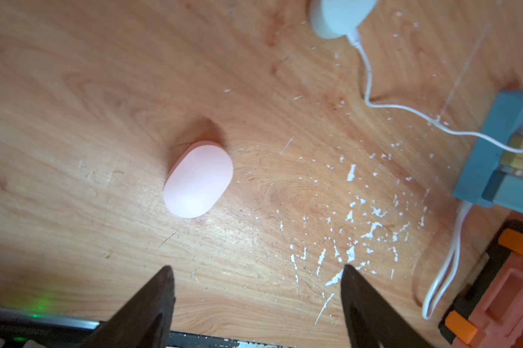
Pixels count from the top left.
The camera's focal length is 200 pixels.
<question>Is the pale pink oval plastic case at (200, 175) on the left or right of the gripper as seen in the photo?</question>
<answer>left</answer>
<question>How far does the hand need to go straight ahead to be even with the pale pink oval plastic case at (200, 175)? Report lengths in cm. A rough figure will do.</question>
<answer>7 cm</answer>
